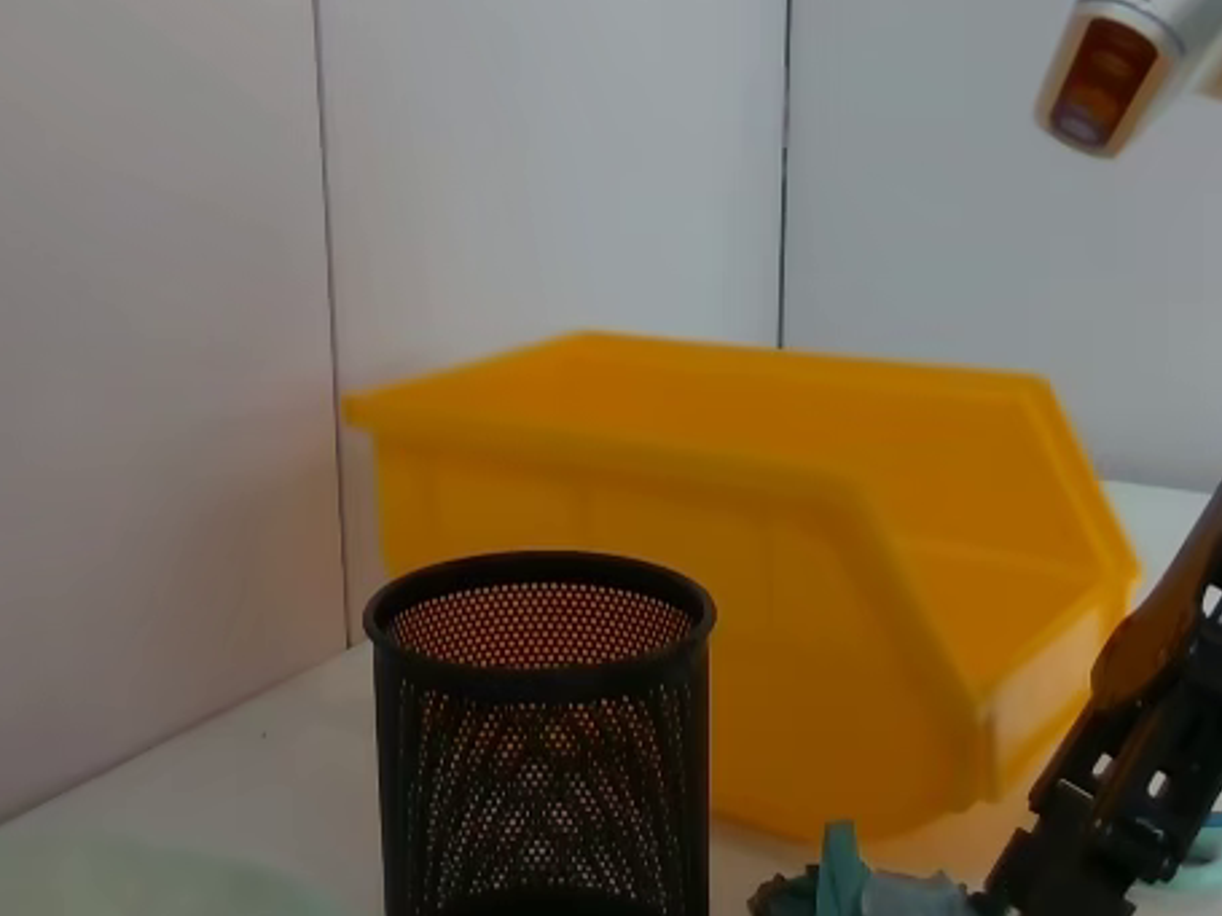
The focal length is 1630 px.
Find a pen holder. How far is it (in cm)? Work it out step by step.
Pixel: (541, 675)
Edges: (382, 821), (707, 821)
Size in pixels = 707 - 382 = 325 px
Physical size ~ 7.6 cm
Depth = focal length * physical size / size in pixels = 1630 * 7.6 / 325 = 38.1 cm
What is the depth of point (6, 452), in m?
0.498
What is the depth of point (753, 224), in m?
0.916
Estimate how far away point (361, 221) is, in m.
0.626
